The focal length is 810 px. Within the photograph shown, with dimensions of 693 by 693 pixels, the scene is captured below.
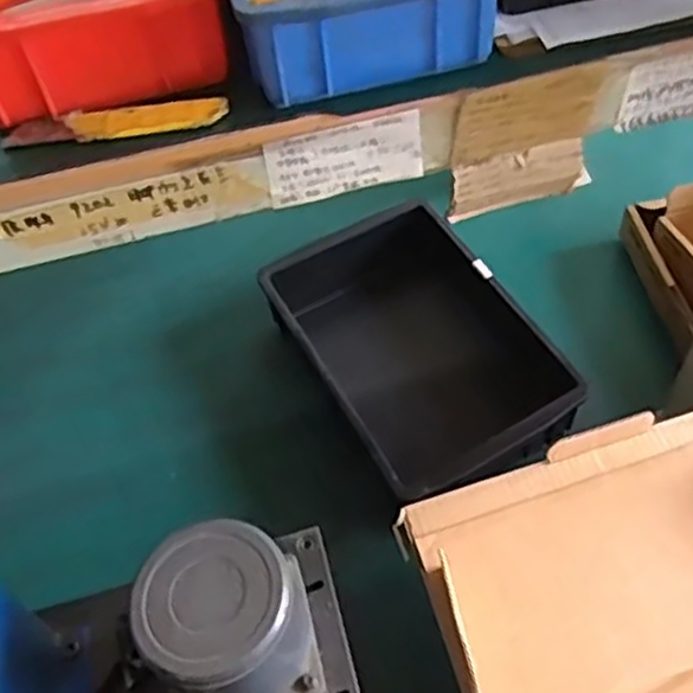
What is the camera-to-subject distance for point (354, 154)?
0.427 m

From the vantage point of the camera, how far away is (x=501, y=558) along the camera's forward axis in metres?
0.603

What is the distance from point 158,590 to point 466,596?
261mm

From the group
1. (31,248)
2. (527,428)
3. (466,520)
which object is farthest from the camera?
(527,428)

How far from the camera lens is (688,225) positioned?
0.798 m

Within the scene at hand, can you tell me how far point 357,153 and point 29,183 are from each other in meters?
0.162

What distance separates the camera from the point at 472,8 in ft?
1.243

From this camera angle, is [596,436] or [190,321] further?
[190,321]

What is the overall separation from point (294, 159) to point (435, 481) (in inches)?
14.17

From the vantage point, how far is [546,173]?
1.540ft

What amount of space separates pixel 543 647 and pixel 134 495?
0.407 m

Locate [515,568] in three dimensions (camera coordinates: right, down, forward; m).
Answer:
(0.125, 0.162, 0.601)

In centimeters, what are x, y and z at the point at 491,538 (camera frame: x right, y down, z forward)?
(10.8, 14.2, 61.0)

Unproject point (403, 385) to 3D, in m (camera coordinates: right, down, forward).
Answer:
(0.059, 0.040, 0.836)

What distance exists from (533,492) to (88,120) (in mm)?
415

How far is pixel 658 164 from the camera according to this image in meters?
0.943

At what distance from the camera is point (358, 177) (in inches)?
17.31

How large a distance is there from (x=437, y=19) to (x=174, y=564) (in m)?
0.293

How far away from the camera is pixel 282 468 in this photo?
2.615 feet

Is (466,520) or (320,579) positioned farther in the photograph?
(466,520)

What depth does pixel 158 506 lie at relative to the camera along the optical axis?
78.0 centimetres

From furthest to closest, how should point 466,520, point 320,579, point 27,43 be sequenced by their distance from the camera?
1. point 466,520
2. point 320,579
3. point 27,43
